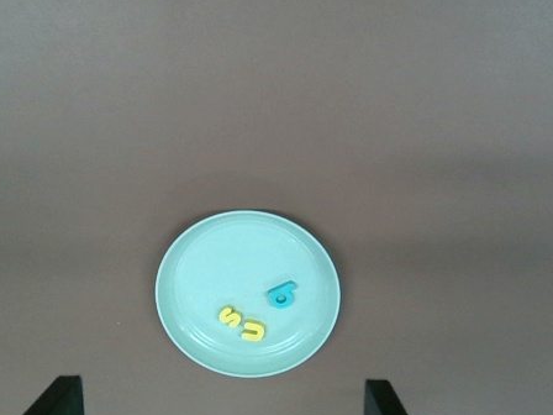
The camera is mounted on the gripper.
Input: Can you tell how far the spot at (551, 126) is from the camera? No need to be exact. Tell me briefly.
Output: I'd estimate 483 millimeters.
Input: I'd like to know which is nearer the camera: the spot at (498, 30) or the spot at (68, 293). Tell me briefly.
Output: Should be the spot at (498, 30).
Input: What depth does the camera see the spot at (133, 222) at? No need to be exact. Tell me briefly.
Output: Roughly 511 millimeters from the viewpoint.
Input: More than 400 millimeters between the camera and the spot at (527, 376)? Answer yes or no.
Output: yes
Input: Kindly provide the distance between the spot at (483, 104) and the spot at (133, 222). No need to be exact. Tell me briefly.
Output: Around 378 millimeters.
Input: At what distance from the camera does the spot at (422, 293) appear? No need to be exact. Tell me briefly.
Output: Depth: 534 millimeters.
Input: the depth at the spot at (483, 104)? No need to be exact. Tell me briefly.
Output: Close to 476 millimeters.
